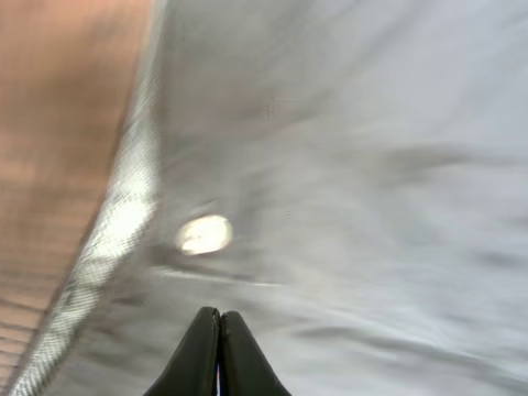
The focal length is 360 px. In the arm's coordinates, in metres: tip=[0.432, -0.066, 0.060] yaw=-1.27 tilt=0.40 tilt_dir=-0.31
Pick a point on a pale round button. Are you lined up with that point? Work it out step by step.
Pale round button: at (204, 237)
Where the gripper would land: (184, 254)
Error right in the picture ≈ 0.009 m
Error up in the picture ≈ 0.008 m
Picture right, in the arm's axes = (cos(yaw), sin(yaw)) = (cos(-1.27), sin(-1.27)) = (0.296, -0.955)
Picture up, in the arm's axes = (-sin(yaw), cos(yaw)) = (0.955, 0.296)
Move = error right * picture right + error up * picture up = 0.009 * (0.296, -0.955) + 0.008 * (0.955, 0.296) = (0.010, -0.006) m
Target = tip + move = (0.432, -0.066) + (0.010, -0.006) = (0.442, -0.072) m
Length of the move = sqrt(0.010^2 + (-0.006)^2) = 0.012 m
Lined up (within 0.02 m)? 0.012 < 0.02, so yes
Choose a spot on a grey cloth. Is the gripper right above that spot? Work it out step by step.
Grey cloth: at (367, 116)
Where the gripper would land: (184, 254)
Error right in the picture ≈ 0.090 m
Error up in the picture ≈ 0.064 m
Picture right, in the arm's axes = (cos(yaw), sin(yaw)) = (cos(-1.27), sin(-1.27)) = (0.296, -0.955)
Picture up, in the arm's axes = (-sin(yaw), cos(yaw)) = (0.955, 0.296)
Move = error right * picture right + error up * picture up = 0.090 * (0.296, -0.955) + 0.064 * (0.955, 0.296) = (0.088, -0.067) m
Target = tip + move = (0.432, -0.066) + (0.088, -0.067) = (0.520, -0.133) m
Length of the move = sqrt(0.088^2 + (-0.067)^2) = 0.111 m
Lined up (within 0.02 m)? 0.111 >= 0.02, so no
